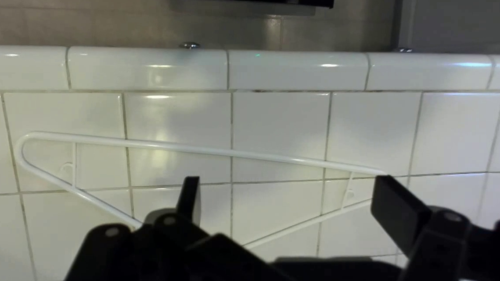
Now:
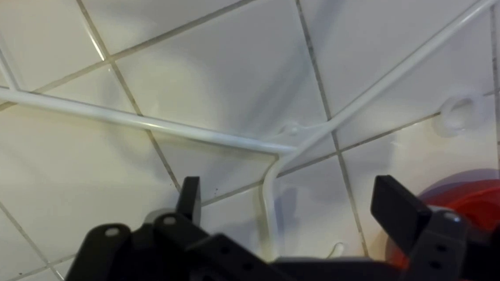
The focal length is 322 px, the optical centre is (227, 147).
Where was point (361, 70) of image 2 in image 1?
[250, 231]
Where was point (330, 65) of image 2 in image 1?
[236, 225]
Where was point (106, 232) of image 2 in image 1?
on the gripper
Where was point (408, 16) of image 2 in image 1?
[278, 215]
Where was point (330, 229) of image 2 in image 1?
out of view
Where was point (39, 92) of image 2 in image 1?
[85, 190]
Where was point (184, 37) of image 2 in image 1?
[171, 190]
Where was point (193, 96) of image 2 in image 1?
hidden
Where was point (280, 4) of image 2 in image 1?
[221, 191]
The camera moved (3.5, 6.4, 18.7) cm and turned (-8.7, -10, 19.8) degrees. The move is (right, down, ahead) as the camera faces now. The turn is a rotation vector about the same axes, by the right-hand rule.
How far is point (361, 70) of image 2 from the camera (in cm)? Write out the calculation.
Match in image 1: (250, 231)
Lens distortion: small
Corrected for the turn = (250, 231) rotated by (8.7, 10, -19.8) degrees = (325, 161)
Shift in y = 161 - 70 = 91 px
Pixels from centre = 161 - 147 = 14 px
Depth = (focal length * move down - pixels from centre * move ahead) / shift = (322 * 6.4 - 14 * 18.7) / 91 = (2060.8 - 261.8) / 91 = 1799 / 91 = 19.8 cm
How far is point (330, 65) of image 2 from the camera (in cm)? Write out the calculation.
Match in image 1: (236, 225)
Lens distortion: small
Corrected for the turn = (236, 225) rotated by (8.7, 10, -19.8) degrees = (309, 160)
Shift in y = 160 - 65 = 95 px
Pixels from centre = 160 - 147 = 13 px
Depth = (focal length * move down - pixels from centre * move ahead) / shift = (322 * 6.4 - 13 * 18.7) / 95 = (2060.8 - 243.1) / 95 = 1817.7 / 95 = 19.1 cm
